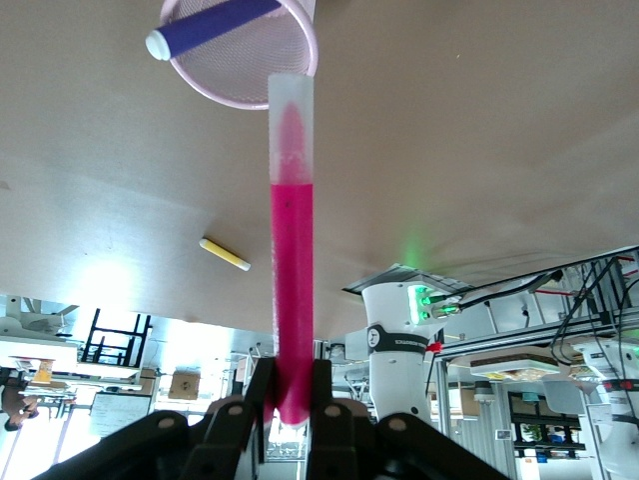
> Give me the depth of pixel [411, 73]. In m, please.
0.350
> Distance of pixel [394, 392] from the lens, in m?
0.757
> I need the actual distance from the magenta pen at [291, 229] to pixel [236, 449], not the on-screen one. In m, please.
0.068
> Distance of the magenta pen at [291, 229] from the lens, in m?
0.133
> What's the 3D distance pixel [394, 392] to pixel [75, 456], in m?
0.732
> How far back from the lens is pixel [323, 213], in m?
0.593
